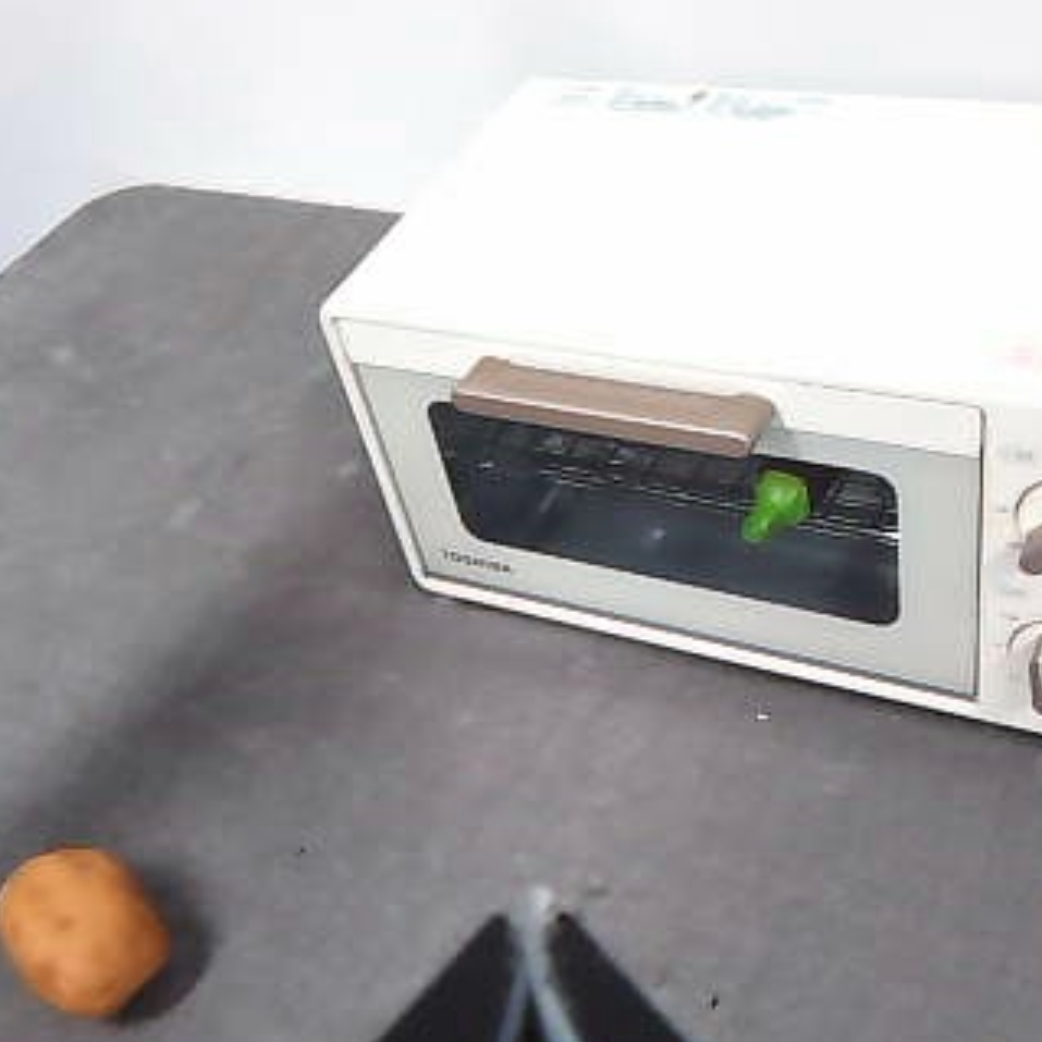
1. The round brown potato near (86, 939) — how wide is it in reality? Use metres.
0.060 metres
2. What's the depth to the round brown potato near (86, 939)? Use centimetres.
62.4 centimetres
